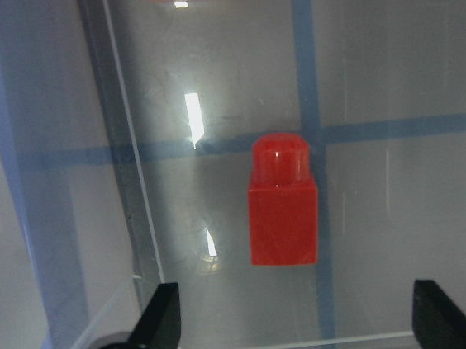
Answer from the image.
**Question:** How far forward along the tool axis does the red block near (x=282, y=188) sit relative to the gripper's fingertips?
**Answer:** 14 millimetres

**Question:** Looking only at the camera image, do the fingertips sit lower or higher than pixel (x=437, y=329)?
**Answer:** Higher

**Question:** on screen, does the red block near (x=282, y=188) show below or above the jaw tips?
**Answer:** Above

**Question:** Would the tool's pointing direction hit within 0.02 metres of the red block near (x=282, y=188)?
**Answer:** No

